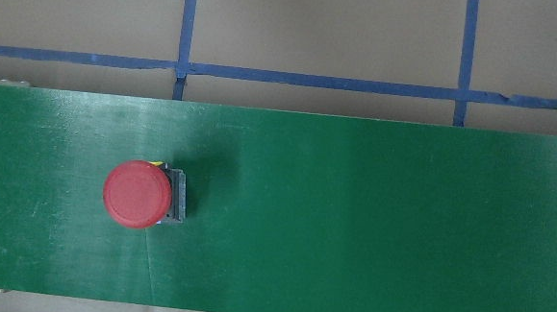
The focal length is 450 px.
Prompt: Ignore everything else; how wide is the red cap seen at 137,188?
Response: 40 millimeters

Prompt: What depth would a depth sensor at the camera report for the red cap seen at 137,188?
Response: 260 millimeters

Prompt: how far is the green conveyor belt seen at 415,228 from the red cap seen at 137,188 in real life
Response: 194 millimeters

